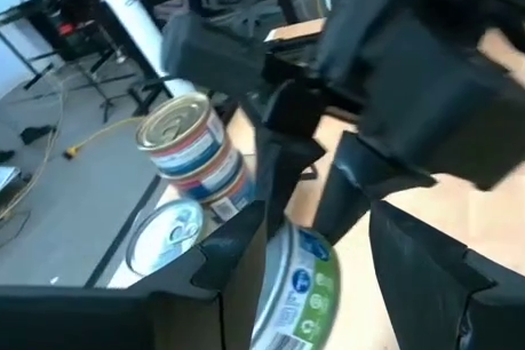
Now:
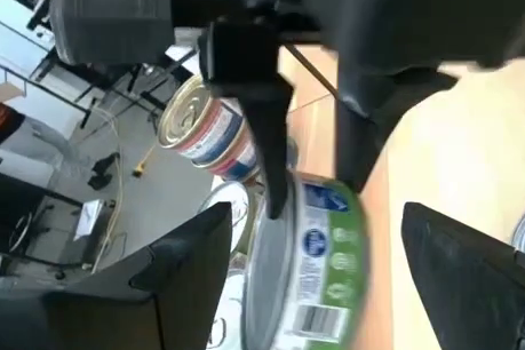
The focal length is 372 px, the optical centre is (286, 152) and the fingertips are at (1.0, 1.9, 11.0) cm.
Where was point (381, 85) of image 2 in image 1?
[379, 166]
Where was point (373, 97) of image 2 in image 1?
[369, 175]
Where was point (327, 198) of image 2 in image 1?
[314, 245]
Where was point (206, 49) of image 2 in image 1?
[268, 99]
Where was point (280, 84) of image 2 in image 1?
[314, 144]
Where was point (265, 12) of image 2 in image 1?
[320, 85]
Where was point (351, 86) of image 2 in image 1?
[352, 159]
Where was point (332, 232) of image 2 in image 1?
[315, 275]
